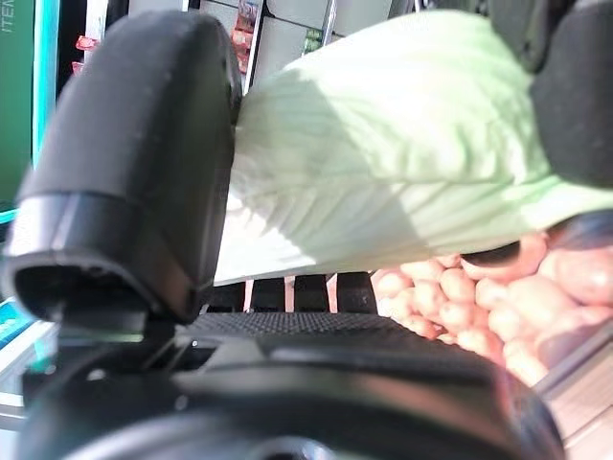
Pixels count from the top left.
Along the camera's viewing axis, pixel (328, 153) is 9 cm out.
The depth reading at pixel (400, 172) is 8 cm.
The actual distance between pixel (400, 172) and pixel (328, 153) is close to 2 cm.
